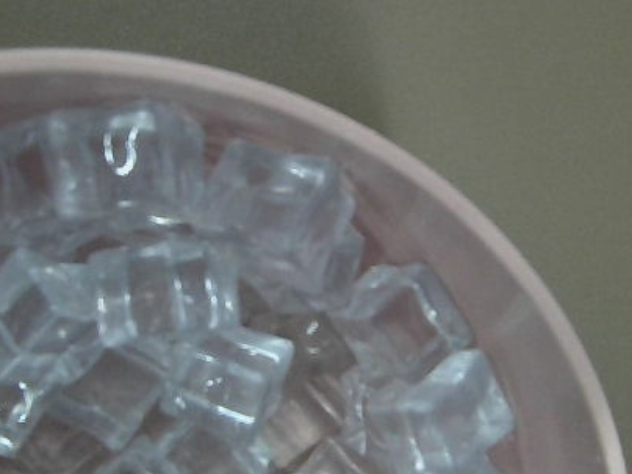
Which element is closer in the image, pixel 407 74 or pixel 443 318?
pixel 443 318

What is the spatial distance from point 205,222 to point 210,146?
0.056ft

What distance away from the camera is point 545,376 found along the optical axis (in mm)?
204

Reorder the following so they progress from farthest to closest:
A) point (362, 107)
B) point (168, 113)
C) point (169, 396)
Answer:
point (362, 107) → point (169, 396) → point (168, 113)

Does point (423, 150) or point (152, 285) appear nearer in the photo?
point (152, 285)

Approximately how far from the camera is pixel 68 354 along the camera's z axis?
164mm

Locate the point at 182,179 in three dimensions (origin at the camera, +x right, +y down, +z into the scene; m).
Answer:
(-0.028, -0.012, 0.152)

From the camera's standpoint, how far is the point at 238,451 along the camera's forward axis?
7.17 inches

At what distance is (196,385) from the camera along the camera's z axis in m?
0.174

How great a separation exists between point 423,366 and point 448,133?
0.260 ft

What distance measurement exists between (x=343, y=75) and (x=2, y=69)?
10.7cm

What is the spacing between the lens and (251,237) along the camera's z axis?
0.528ft

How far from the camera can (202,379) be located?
0.174m

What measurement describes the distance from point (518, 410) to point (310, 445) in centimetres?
5.6

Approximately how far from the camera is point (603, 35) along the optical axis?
225 millimetres

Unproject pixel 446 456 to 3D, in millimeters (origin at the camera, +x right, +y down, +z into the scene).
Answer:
(32, 54, 178)

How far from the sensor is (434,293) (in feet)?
0.577

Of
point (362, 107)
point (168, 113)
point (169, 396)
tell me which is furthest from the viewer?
point (362, 107)

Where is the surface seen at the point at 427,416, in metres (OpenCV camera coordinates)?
(0.027, 0.044, 0.177)

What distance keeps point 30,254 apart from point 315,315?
0.220ft

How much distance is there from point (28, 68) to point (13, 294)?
51 mm

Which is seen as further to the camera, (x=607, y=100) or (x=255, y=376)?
(x=607, y=100)

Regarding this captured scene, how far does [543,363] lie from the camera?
8.17 inches
